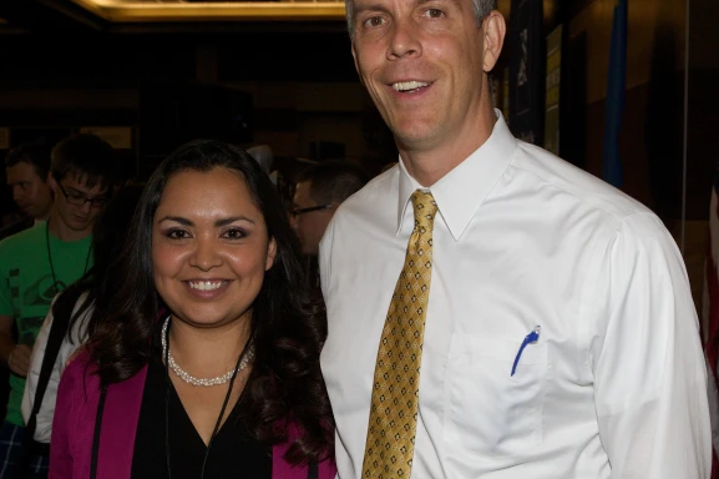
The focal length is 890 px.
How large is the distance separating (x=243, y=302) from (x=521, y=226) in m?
0.64

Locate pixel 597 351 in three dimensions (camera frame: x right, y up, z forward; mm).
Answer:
(356, -167, 1335)

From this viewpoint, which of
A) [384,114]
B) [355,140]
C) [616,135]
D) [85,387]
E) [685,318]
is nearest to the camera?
[685,318]

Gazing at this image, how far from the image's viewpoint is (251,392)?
5.90 ft

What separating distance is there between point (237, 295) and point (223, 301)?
3 cm

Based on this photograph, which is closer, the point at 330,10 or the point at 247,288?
the point at 247,288

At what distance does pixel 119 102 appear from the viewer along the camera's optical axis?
41.7 ft

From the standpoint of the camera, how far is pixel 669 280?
1.27 meters

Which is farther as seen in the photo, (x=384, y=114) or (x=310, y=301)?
(x=310, y=301)

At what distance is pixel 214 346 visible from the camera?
6.21 ft

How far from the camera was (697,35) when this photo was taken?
256 centimetres

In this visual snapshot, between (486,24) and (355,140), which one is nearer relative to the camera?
(486,24)

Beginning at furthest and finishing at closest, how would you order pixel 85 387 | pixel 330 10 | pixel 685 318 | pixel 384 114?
pixel 330 10 > pixel 85 387 > pixel 384 114 > pixel 685 318

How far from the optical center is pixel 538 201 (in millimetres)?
1442

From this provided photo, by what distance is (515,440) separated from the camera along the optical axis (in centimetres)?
138

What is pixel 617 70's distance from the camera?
2.82 meters

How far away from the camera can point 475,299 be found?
1445mm

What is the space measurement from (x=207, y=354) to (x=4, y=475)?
1423 mm

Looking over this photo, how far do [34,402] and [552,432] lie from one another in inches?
64.8

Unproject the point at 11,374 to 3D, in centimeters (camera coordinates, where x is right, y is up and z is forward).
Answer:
(-133, -52, 337)

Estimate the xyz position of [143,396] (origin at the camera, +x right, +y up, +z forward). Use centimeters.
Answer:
(-45, -33, 184)

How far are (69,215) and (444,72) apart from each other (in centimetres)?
224

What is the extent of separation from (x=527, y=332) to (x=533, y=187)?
24cm
